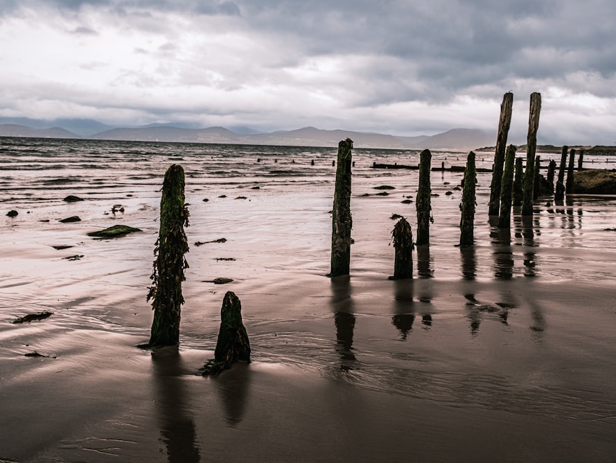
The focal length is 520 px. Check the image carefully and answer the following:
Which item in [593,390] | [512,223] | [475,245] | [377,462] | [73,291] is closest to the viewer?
[377,462]

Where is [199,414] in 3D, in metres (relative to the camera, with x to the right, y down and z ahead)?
(-1.01, 1.70, 4.89)

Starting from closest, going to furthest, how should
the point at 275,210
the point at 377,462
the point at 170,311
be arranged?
the point at 377,462 → the point at 170,311 → the point at 275,210

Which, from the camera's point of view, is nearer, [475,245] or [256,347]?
[256,347]

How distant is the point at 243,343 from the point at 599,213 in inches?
736

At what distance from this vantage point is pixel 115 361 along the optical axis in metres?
6.15

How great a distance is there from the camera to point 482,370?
5.74 m

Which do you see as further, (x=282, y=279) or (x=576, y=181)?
(x=576, y=181)

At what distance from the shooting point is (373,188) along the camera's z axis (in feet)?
115

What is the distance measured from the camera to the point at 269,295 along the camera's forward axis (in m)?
8.88

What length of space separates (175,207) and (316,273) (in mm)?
4607

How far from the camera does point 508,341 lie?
258 inches

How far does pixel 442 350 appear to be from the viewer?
249 inches

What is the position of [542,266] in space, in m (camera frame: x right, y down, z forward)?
(4.91, 0.72, 10.81)

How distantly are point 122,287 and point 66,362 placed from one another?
3479 mm

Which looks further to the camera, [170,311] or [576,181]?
[576,181]

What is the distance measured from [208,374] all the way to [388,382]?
1941 millimetres

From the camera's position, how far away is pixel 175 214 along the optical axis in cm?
641

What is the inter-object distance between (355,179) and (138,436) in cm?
4182

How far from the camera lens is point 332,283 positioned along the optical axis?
9.66 m

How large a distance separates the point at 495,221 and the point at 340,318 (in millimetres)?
12346

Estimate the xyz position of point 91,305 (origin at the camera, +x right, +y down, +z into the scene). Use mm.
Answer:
(-3433, 1174, 8338)

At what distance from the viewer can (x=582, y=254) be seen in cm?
1192
